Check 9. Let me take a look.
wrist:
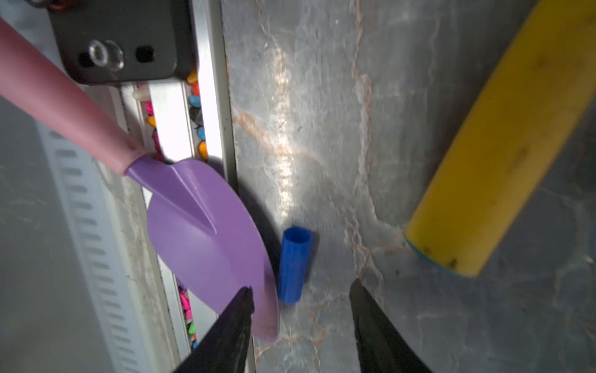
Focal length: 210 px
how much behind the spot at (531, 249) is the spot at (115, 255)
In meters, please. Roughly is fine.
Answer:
0.06 meters.
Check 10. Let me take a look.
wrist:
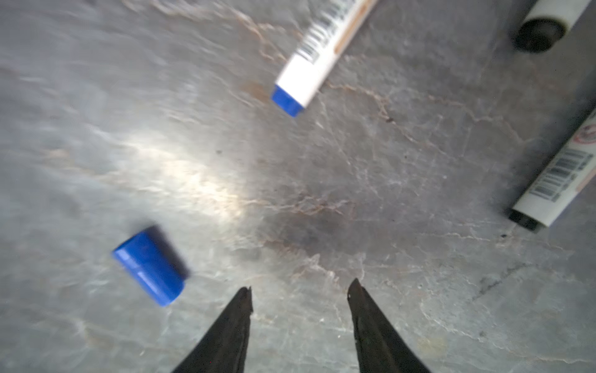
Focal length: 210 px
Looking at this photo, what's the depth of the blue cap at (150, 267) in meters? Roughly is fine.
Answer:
0.10 meters.
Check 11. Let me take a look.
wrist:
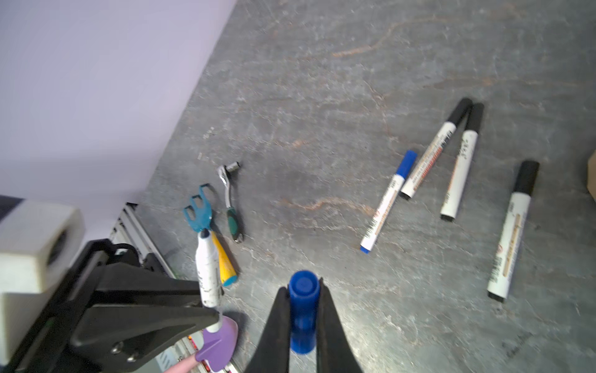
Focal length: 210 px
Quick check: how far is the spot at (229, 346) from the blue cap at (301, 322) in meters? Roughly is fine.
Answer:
0.33 meters.
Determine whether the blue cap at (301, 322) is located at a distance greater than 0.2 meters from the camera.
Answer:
Nope.
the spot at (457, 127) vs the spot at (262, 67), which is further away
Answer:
The spot at (262, 67).
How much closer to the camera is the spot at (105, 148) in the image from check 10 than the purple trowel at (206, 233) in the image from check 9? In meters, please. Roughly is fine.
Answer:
0.03 meters.
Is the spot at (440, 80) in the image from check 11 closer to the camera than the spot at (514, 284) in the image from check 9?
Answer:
Nope.
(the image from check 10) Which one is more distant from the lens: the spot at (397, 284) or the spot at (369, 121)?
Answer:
The spot at (397, 284).
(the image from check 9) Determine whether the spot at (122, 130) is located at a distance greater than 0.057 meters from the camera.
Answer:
Yep.
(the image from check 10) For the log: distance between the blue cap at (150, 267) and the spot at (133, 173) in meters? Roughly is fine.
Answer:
0.04 meters.
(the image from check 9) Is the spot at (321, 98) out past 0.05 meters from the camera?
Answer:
Yep.
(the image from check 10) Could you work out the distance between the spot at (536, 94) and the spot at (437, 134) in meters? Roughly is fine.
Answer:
0.05 meters.
